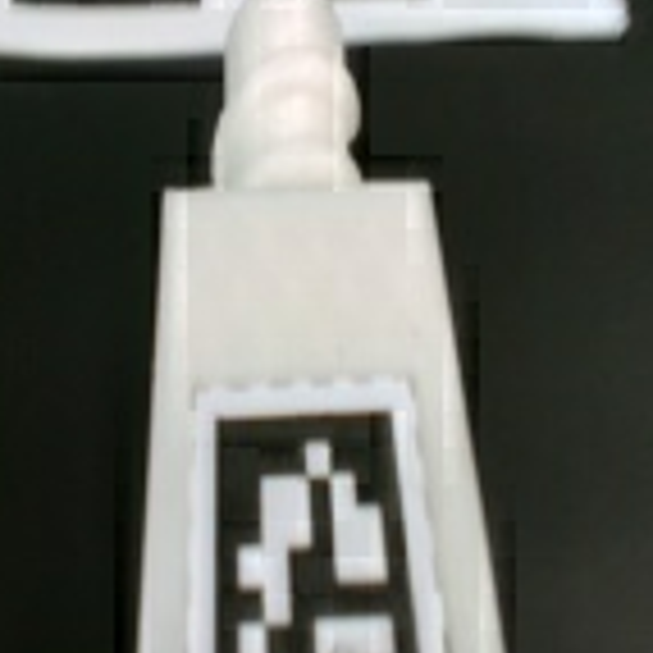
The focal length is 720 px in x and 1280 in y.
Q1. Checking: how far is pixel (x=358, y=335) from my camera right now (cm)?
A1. The depth is 7.9cm.

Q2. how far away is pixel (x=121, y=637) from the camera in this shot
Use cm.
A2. 11.8cm from the camera.

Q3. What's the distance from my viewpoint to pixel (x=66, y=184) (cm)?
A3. It's 15.9cm away.

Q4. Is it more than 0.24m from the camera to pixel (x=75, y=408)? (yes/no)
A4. no

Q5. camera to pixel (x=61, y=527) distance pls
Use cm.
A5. 12.5cm.

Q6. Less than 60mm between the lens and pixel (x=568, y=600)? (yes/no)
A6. no

